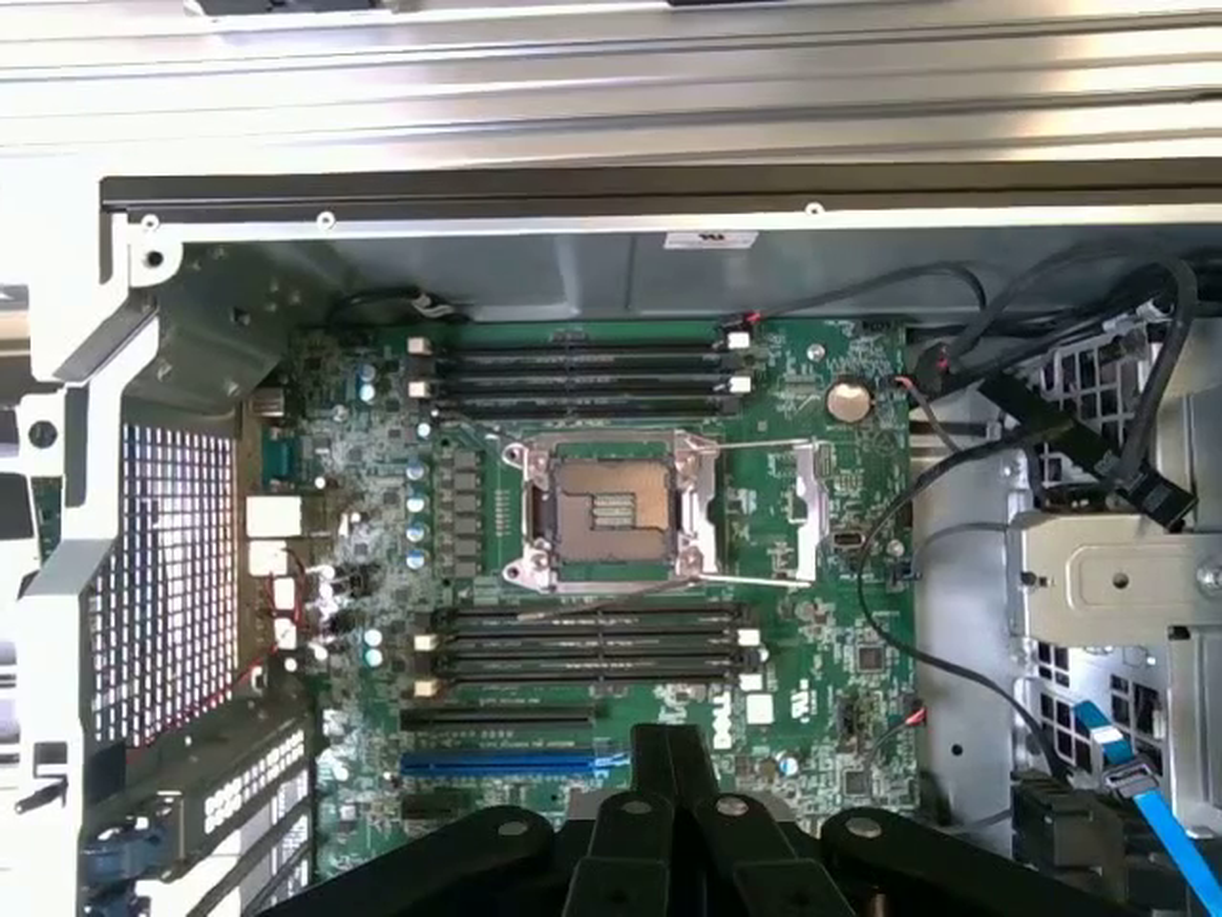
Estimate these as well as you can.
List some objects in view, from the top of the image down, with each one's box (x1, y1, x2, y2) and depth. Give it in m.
1. black cable: [1109, 260, 1199, 481]; 0.279 m
2. black cable: [754, 262, 987, 321]; 0.266 m
3. black cable: [325, 287, 462, 325]; 0.327 m
4. green motherboard: [262, 319, 916, 879]; 0.355 m
5. black RAM slot: [437, 342, 737, 371]; 0.359 m
6. black RAM slot: [439, 359, 745, 386]; 0.358 m
7. black RAM slot: [439, 374, 727, 399]; 0.358 m
8. black RAM slot: [439, 395, 741, 420]; 0.358 m
9. black RAM slot: [437, 598, 750, 625]; 0.354 m
10. black RAM slot: [435, 619, 729, 640]; 0.355 m
11. black RAM slot: [443, 634, 735, 661]; 0.354 m
12. black RAM slot: [435, 655, 745, 684]; 0.352 m
13. black RAM slot: [399, 705, 598, 732]; 0.350 m
14. blue PCIe slot: [401, 749, 628, 778]; 0.345 m

